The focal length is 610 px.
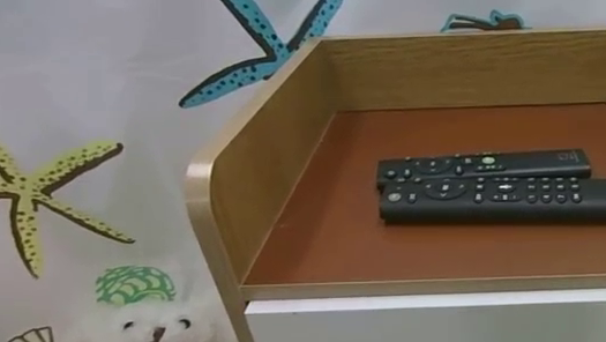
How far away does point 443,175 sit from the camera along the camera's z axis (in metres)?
0.41

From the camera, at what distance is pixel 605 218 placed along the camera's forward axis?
34.1 centimetres

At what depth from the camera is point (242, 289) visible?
1.172 feet

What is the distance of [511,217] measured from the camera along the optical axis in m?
0.36

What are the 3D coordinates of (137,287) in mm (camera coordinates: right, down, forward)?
(-188, 156, 818)

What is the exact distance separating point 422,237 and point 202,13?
346 millimetres

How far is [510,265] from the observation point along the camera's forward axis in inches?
13.13

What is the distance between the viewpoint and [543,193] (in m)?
0.36

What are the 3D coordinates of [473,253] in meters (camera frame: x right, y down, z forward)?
(0.097, 0.053, 0.349)

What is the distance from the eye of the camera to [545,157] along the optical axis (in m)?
0.41

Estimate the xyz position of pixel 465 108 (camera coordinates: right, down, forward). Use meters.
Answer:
(0.145, -0.066, 0.553)

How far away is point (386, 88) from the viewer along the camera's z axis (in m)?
0.57

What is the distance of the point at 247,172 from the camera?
0.38m
